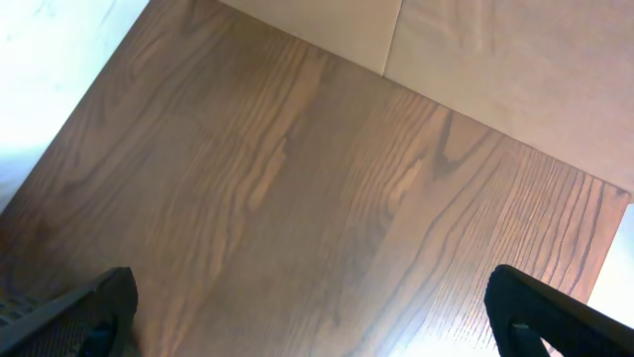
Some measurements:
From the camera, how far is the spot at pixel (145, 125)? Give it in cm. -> 51.1 cm.
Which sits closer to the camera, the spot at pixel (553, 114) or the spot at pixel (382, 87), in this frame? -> The spot at pixel (553, 114).
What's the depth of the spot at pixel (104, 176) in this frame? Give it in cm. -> 50.0 cm.
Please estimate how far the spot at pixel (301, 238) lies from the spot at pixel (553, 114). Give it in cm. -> 35.0 cm.
